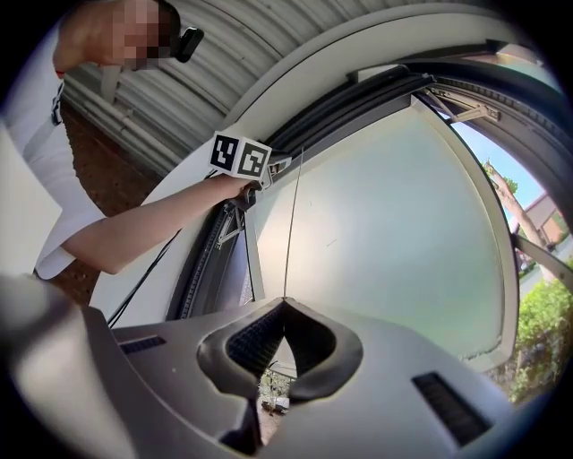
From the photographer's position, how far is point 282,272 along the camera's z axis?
0.49m

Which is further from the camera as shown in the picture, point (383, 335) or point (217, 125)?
point (217, 125)

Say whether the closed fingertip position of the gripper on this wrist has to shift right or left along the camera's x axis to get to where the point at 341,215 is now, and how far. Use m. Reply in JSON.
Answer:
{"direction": "right", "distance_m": 0.172}

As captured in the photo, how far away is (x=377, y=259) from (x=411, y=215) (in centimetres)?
14.0

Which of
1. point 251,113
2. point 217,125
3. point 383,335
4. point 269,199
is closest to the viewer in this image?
point 383,335

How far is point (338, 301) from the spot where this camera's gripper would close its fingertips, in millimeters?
321

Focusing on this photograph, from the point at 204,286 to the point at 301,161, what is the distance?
0.56 m

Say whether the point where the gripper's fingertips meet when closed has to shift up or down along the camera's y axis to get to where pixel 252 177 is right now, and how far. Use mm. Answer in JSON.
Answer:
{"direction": "up", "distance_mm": 150}

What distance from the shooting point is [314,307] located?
38.9cm

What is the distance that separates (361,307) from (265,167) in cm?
40.4

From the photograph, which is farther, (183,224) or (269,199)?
(269,199)

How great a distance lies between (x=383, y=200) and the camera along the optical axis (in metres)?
0.31

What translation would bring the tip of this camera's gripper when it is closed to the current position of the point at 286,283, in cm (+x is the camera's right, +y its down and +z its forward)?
(1.1, 13.5, 36.2)

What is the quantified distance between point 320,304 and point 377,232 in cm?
26.6

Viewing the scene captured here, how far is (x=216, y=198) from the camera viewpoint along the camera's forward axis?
228mm

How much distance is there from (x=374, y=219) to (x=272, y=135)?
1.16 m

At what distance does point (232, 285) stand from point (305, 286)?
0.30m

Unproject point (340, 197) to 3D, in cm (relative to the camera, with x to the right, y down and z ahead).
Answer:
(16.8, -10.4, 39.1)

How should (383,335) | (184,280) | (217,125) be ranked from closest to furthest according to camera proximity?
(383,335) → (184,280) → (217,125)

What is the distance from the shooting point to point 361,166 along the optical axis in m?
0.36

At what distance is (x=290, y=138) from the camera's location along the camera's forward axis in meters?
0.42

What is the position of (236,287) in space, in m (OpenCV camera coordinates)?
(-0.207, 0.234, 0.528)

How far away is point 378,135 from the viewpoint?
326 millimetres

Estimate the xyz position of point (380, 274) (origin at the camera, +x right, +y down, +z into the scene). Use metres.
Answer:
(0.237, 0.109, 0.292)

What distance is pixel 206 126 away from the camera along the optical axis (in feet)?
3.79

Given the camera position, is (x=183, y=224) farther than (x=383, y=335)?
No

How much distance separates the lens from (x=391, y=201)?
296mm
